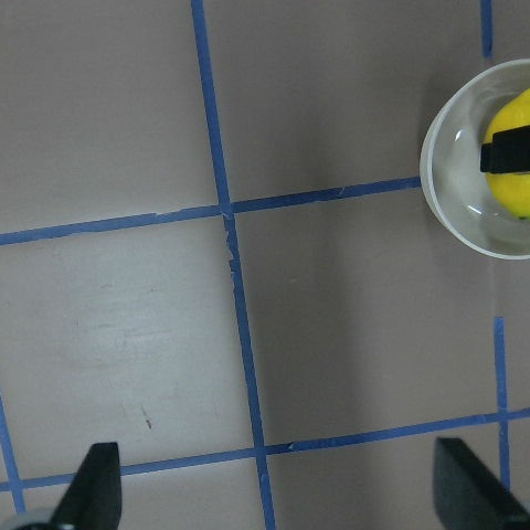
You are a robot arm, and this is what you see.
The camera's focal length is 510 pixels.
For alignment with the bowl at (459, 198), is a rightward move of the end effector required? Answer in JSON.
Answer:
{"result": true}
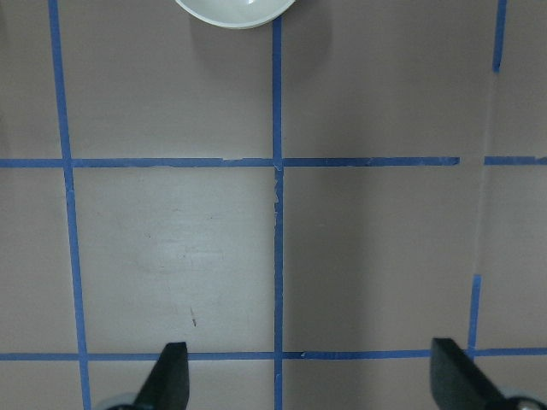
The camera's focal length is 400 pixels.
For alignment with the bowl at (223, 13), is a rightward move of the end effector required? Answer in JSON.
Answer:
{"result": false}
